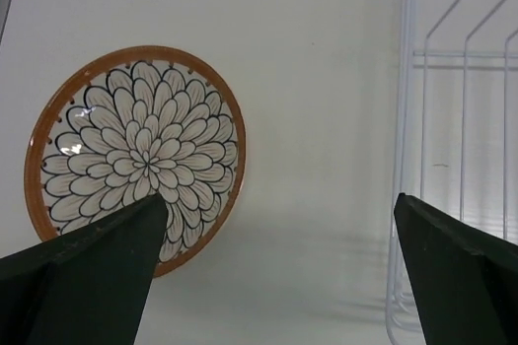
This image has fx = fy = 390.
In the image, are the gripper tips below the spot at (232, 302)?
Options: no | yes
no
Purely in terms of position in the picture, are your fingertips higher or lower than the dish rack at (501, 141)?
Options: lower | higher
lower
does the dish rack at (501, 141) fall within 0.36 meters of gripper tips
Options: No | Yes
Yes
